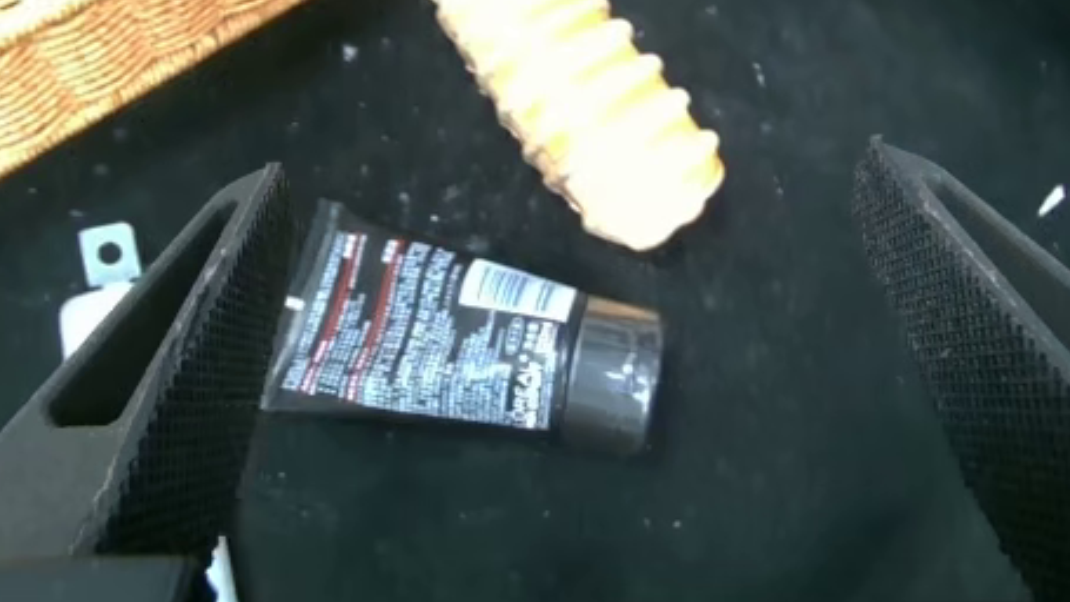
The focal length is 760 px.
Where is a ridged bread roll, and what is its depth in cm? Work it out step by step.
Location: (624, 156)
Opposite edges: (509, 128), (631, 29)
Span in pixels = sqrt((631 - 509)^2 + (128 - 29)^2) = 157 px
Physical span: about 6.1 cm
Depth = focal length * physical span / span in pixels = 760 * 6.1 / 157 = 29.5 cm
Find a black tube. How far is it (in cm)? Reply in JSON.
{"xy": [424, 335], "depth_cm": 24.8}
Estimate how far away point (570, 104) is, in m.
0.278
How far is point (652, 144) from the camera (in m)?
0.276
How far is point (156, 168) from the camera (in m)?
0.276
